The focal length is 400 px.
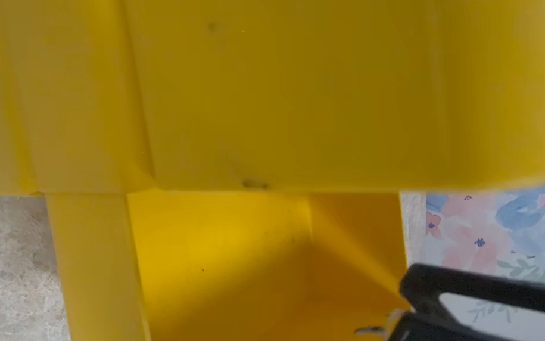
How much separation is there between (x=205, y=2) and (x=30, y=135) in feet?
0.33

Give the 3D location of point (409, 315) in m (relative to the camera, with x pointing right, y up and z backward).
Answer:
(0.042, -0.044, -0.145)

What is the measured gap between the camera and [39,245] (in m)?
0.21

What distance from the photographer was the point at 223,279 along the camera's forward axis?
243 mm

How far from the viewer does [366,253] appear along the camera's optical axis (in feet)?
0.92

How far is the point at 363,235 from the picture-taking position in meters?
0.28

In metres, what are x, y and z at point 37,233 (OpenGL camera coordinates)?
(-0.135, -0.035, -0.206)

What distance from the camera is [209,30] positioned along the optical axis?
6.7 cm

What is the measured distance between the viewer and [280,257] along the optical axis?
28.0 centimetres

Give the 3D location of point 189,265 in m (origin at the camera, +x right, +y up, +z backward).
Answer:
(-0.049, -0.051, -0.225)

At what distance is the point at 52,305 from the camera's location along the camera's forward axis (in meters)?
0.21

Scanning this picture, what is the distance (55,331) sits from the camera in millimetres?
212

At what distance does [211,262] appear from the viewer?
0.776 ft
